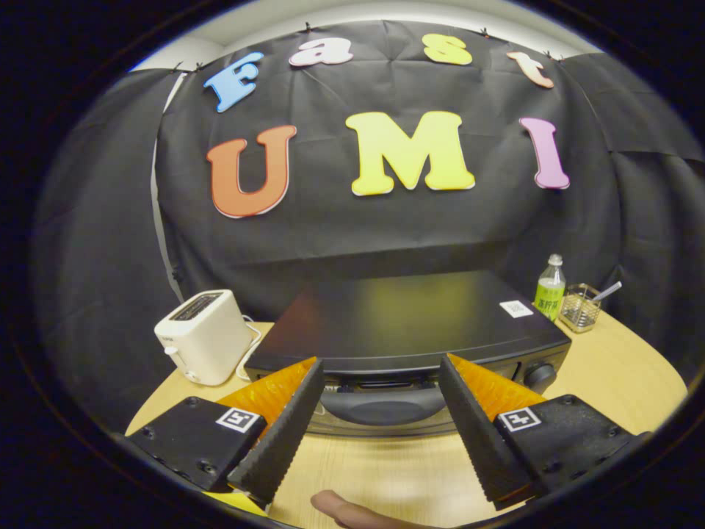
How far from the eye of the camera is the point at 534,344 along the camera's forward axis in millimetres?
153

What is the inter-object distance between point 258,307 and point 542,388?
711 millimetres

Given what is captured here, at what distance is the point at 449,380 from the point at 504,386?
1.29 inches

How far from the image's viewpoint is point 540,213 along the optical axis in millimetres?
551

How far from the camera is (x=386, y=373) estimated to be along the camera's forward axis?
0.541ft

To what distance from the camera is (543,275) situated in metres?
0.362

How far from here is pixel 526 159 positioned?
51.9 centimetres

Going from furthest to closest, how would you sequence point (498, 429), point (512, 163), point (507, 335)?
point (512, 163)
point (507, 335)
point (498, 429)

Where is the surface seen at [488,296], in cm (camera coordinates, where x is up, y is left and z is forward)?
(-4.4, -16.4, 25.6)

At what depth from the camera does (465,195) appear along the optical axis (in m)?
0.572

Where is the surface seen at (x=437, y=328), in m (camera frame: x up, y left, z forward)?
(-0.070, -0.080, 0.212)

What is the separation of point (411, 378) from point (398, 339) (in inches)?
1.84

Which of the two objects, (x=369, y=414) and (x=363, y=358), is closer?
(x=369, y=414)

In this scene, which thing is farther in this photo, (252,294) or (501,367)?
(252,294)

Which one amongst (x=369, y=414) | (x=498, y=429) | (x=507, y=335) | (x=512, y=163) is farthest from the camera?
(x=512, y=163)

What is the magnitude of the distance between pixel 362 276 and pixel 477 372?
52.8 cm

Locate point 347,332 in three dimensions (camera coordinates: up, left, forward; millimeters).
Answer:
(-76, 6, 229)

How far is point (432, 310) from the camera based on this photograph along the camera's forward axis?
24.8 cm

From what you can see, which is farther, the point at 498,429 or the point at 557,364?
the point at 557,364

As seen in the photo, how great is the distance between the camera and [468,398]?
0.082m

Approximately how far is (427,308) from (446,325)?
0.045m

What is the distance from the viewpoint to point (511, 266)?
23.37 inches

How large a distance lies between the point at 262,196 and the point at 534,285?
874 millimetres
